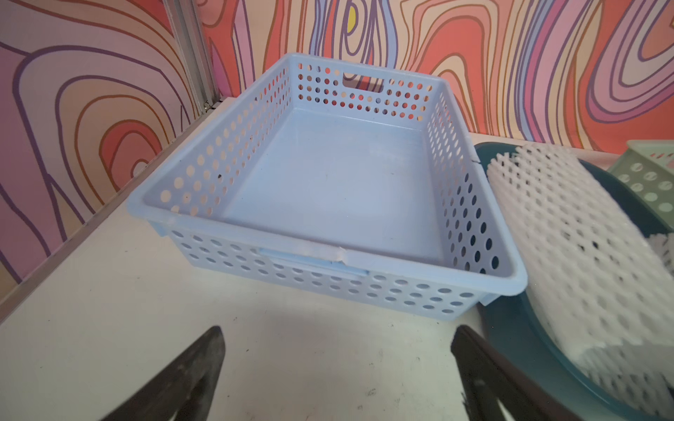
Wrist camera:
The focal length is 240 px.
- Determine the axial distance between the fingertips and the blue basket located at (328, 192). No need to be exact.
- 20cm.
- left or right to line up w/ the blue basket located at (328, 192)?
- Left.
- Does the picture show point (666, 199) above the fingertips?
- Yes.
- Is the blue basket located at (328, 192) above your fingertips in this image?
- Yes.
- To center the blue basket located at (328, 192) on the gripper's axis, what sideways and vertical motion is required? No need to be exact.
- Left: 1cm; down: 3cm.
